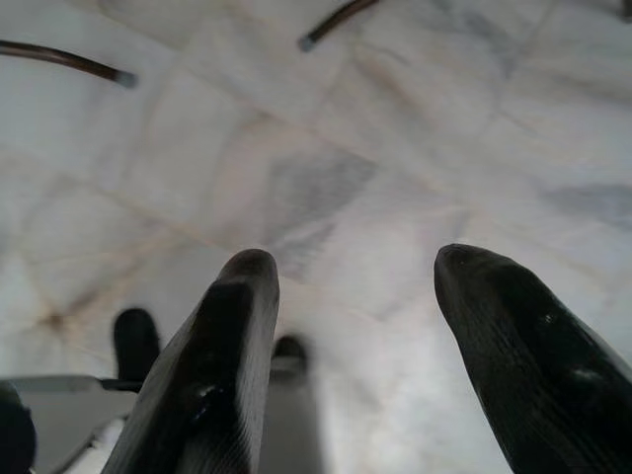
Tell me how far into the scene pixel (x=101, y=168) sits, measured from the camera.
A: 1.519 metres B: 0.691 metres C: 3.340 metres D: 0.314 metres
B
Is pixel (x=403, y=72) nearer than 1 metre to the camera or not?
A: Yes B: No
A
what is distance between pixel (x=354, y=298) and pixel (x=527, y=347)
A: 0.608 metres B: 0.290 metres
A
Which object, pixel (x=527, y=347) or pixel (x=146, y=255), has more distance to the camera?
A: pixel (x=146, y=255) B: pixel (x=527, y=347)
A
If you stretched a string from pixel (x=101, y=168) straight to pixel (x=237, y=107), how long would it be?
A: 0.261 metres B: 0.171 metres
A
